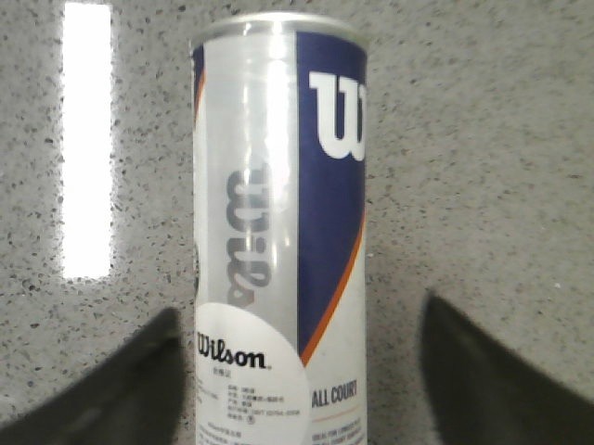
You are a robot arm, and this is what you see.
Depth comparison of the point at (348, 222) and the point at (575, 52): the farther is the point at (575, 52).
As for the point at (211, 269) and the point at (32, 370), the farther away is the point at (32, 370).
From where the picture was taken, the point at (277, 391) is about 107mm away.
The 3D distance between the point at (277, 391) and the point at (211, 269) comes to 33mm.
In this image, the depth of the point at (329, 100) is roughly 106mm.
The straight-line distance between the point at (32, 370) and the point at (329, 100) is 195mm.
Between the point at (575, 52) and the point at (348, 222), the distance is 253mm.
The camera is separated from the point at (269, 115) by 103mm.
